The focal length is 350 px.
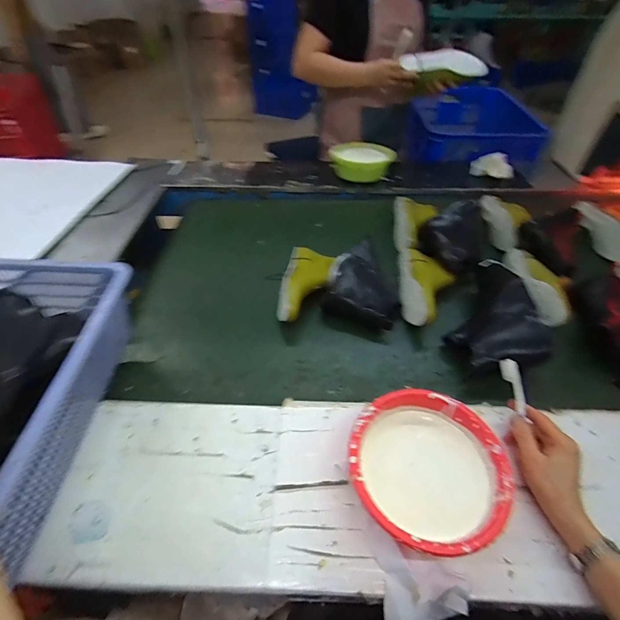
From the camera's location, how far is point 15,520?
38.5 centimetres

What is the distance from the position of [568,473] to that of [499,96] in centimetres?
164.3

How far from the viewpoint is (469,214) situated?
2.823 ft

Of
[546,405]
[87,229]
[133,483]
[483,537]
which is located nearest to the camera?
[483,537]

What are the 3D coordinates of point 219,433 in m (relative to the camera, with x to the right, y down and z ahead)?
(-0.137, 0.186, 0.527)

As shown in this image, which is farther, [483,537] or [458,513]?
[458,513]

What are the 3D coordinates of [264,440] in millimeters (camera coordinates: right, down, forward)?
(-69, 195, 520)

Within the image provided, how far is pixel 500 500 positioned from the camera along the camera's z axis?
0.40 m

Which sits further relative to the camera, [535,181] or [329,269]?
[535,181]

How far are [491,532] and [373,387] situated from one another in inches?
11.00

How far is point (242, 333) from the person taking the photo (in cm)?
71.9

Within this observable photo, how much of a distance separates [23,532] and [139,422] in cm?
17.1

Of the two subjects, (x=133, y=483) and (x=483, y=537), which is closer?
(x=483, y=537)

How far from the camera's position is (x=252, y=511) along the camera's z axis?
46.1 centimetres

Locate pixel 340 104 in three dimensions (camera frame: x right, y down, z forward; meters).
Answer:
(0.100, -0.671, 1.139)

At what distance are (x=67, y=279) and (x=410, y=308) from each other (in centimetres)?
62.4

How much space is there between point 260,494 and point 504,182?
1086 millimetres

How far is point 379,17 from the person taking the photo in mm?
1097

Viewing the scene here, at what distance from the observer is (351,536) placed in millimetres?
440

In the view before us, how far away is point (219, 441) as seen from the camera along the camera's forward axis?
0.52m

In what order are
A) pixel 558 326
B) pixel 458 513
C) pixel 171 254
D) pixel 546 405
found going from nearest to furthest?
1. pixel 458 513
2. pixel 546 405
3. pixel 558 326
4. pixel 171 254

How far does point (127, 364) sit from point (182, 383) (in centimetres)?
12.5

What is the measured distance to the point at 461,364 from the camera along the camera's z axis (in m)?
0.62
